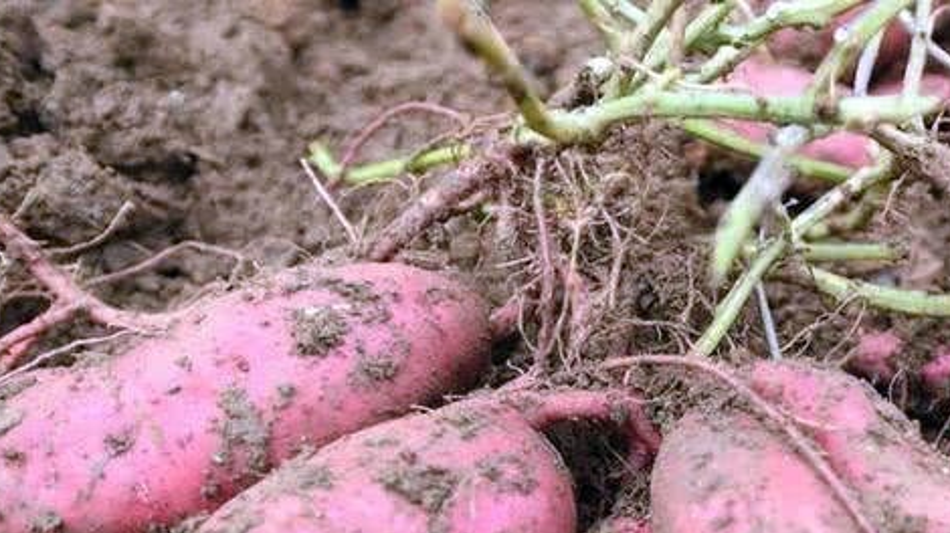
Input: So how far away from us is the green stem @ (728, 110) in this picture in mm?
Output: 468 mm
